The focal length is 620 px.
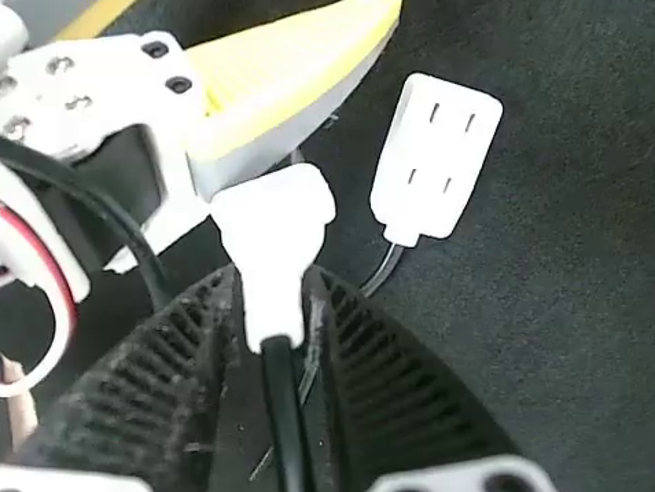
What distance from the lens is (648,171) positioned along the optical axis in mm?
220

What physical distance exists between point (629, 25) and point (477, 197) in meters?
0.07

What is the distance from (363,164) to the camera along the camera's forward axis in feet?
0.72

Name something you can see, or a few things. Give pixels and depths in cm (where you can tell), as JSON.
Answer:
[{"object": "socket", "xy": [438, 158], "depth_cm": 19.8}, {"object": "black table", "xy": [595, 296], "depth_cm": 24.0}, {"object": "black cord", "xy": [280, 432]}]

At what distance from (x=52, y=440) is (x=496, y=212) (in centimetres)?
17.6

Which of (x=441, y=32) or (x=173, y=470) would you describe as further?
(x=441, y=32)

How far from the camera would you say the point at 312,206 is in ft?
0.43

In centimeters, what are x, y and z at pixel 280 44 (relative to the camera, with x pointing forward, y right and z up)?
(13.5, -1.0, 4.5)

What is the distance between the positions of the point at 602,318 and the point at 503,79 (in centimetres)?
10.1

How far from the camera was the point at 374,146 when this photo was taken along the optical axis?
0.22 m

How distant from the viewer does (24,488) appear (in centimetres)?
7.6

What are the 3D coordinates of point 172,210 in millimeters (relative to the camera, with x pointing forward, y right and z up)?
(144, -36, 8)

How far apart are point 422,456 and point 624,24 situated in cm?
17.3

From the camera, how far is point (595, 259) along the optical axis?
0.23 meters

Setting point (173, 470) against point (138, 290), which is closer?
point (173, 470)

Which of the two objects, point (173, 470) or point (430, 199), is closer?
point (173, 470)

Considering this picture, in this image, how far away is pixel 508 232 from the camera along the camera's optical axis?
0.23m

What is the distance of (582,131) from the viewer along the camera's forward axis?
0.703ft
